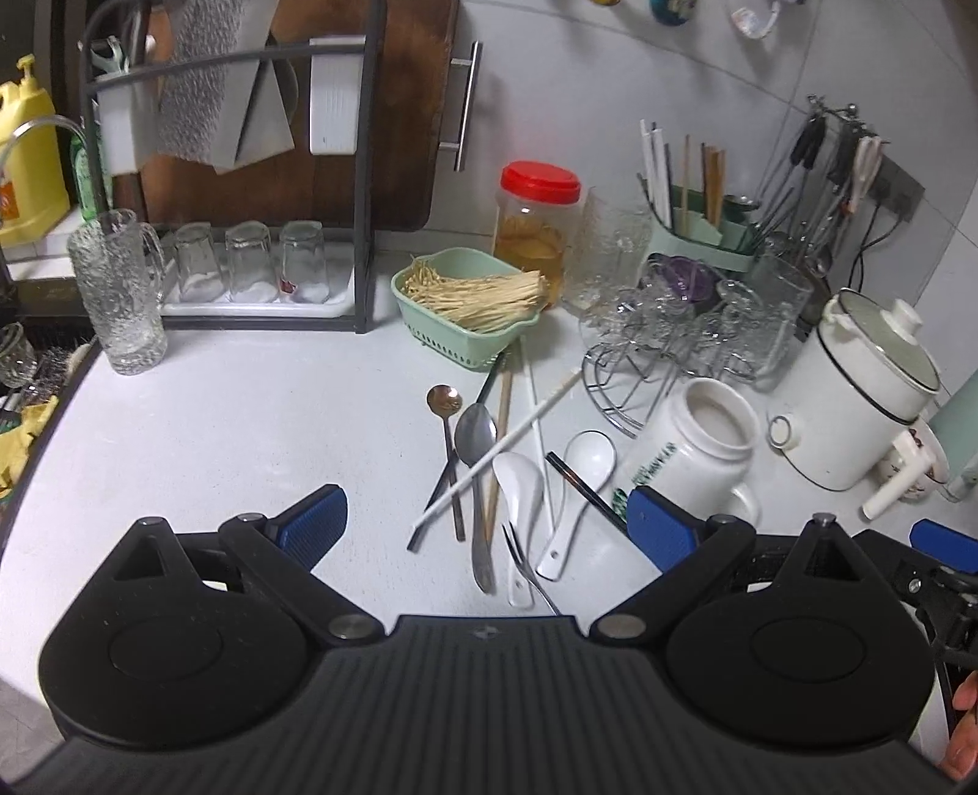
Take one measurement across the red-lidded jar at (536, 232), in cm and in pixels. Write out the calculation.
Actual size ≈ 8.5 cm
Endpoints: (496, 226), (569, 238)
Apparent size = √((569 - 496)² + (238 - 226)²) = 74 px
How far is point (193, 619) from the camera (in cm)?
5.3
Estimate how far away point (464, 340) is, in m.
0.420
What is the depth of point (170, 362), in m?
0.401
